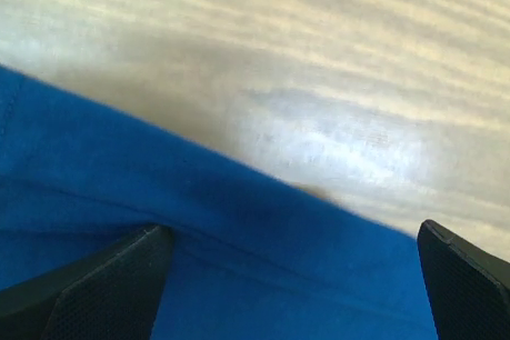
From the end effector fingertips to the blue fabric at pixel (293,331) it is 5 cm.
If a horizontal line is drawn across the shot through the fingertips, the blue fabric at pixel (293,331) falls below it.
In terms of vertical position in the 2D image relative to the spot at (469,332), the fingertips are further up.
